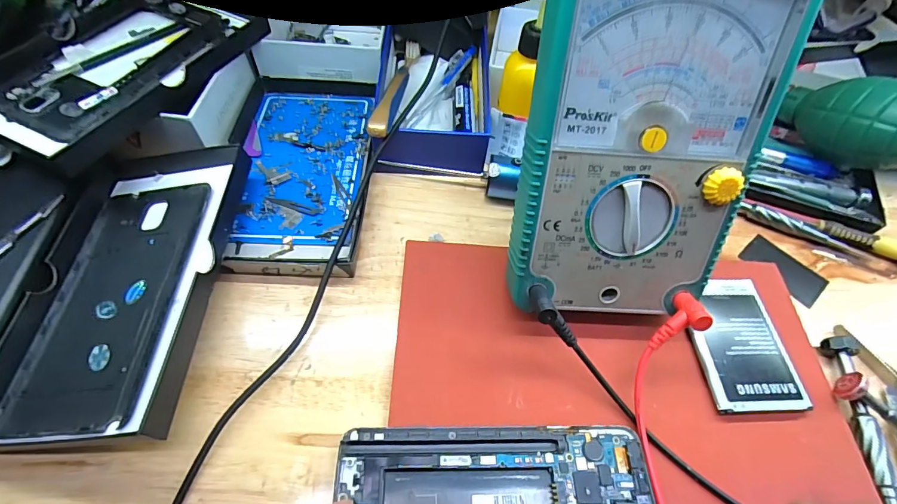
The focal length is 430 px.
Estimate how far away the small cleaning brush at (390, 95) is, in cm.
32.2
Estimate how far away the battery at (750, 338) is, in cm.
24.8
